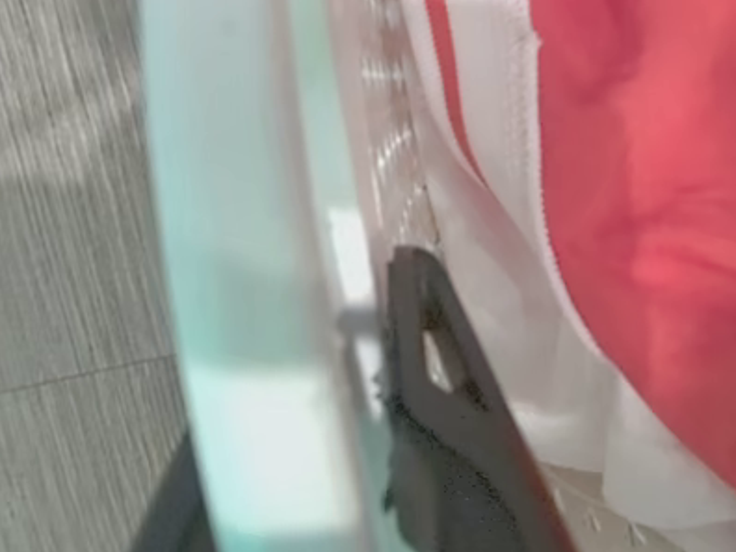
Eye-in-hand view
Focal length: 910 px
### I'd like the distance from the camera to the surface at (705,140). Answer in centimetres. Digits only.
16.0

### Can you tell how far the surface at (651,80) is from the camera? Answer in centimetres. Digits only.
15.4

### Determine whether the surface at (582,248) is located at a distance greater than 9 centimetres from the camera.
Yes

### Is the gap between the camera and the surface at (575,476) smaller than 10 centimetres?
No

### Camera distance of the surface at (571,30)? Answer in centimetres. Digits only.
15.6

